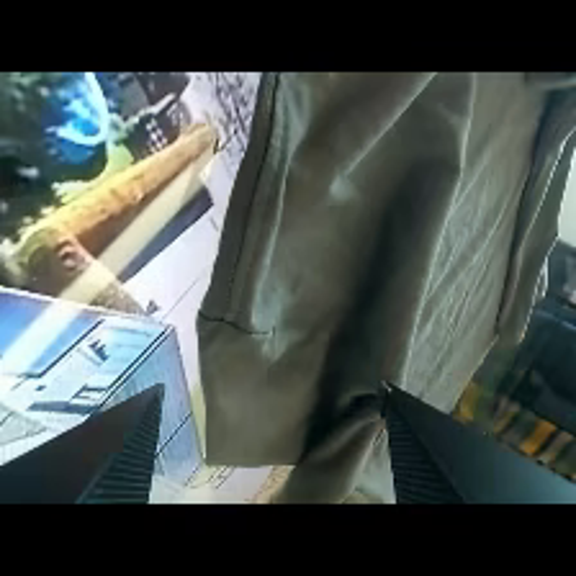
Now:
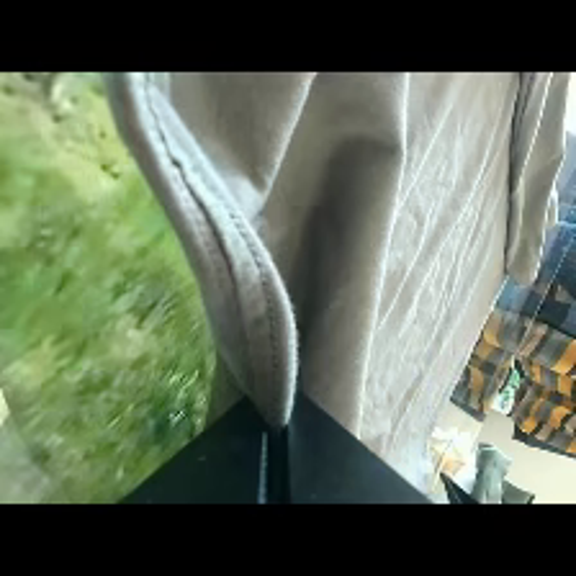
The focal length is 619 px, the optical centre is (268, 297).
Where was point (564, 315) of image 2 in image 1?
[536, 395]
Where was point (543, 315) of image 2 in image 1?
[518, 394]
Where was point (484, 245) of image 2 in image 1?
[486, 293]
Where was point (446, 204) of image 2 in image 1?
[467, 244]
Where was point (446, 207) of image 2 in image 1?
[467, 246]
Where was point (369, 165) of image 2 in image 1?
[439, 173]
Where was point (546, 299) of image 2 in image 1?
[522, 381]
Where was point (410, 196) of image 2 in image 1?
[447, 221]
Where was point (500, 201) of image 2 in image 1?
[503, 261]
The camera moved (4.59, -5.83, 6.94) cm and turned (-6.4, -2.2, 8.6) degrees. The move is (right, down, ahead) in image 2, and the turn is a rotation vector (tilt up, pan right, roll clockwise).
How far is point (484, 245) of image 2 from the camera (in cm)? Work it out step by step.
Match in image 1: (486, 293)
Lens distortion: small
Corrected for the turn = (486, 293) rotated by (6.4, 2.2, -8.6) degrees = (507, 188)
Disparity in y = 188 − 245 = -57 px
Pixels from centre = 188 − 297 = -109 px
Depth = (focal length × move down − pixels from centre × move ahead) ÷ disparity = (619 × (-5.83) − (-109) × 6.94) ÷ (-57) = (-3608.77 − (-756.46)) ÷ (-57) = -2852.31 ÷ (-57) = 50.0 cm
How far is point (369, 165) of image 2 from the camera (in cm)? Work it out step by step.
Match in image 1: (439, 173)
Lens distortion: small
Corrected for the turn = (439, 173) rotated by (6.4, 2.2, -8.6) degrees = (444, 70)
Disparity in y = 70 − 165 = -95 px
Pixels from centre = 70 − 297 = -227 px
Depth = (focal length × move down − pixels from centre × move ahead) ÷ disparity = (619 × (-5.83) − (-227) × 6.94) ÷ (-95) = (-3608.77 − (-1575.38)) ÷ (-95) = -2033.39 ÷ (-95) = 21.4 cm
